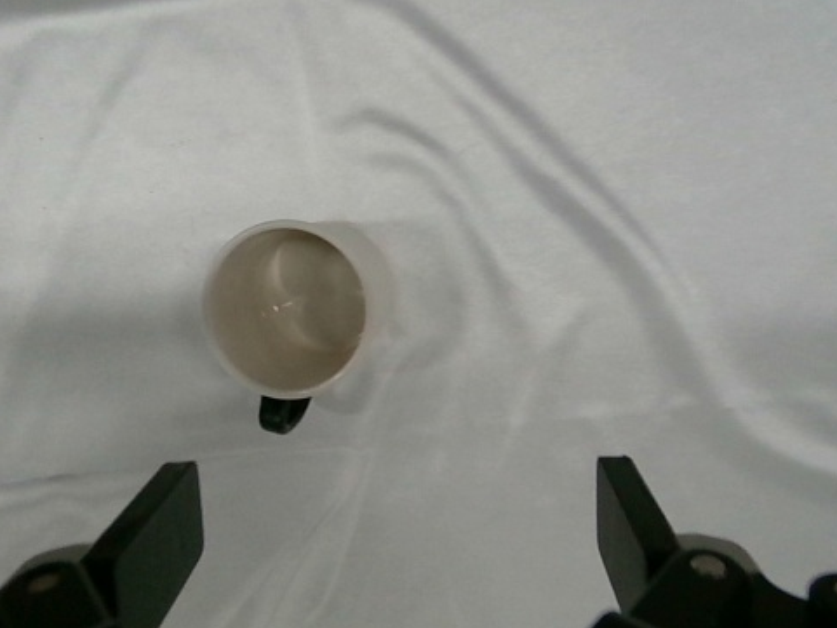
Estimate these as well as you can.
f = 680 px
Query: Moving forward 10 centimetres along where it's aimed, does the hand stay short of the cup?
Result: Yes.
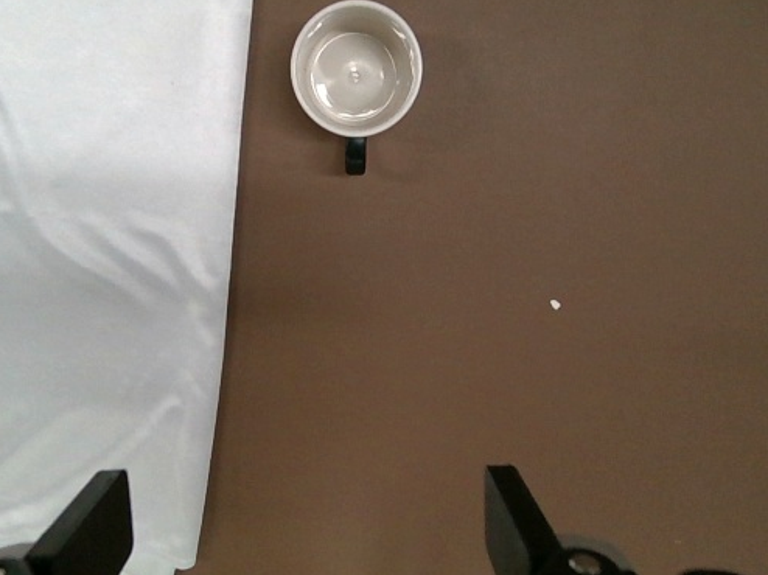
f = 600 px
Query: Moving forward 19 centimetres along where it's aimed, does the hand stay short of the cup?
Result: Yes.
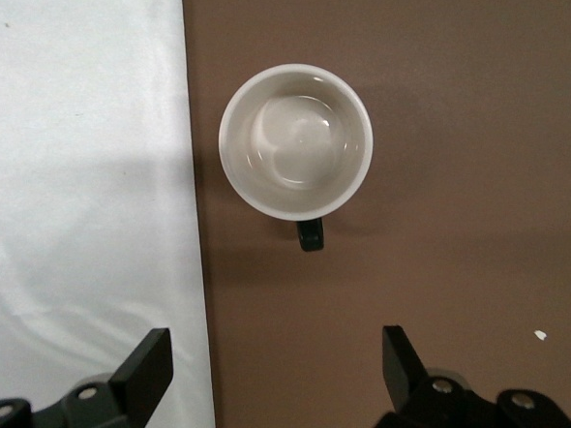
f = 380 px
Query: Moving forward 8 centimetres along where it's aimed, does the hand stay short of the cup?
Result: Yes.
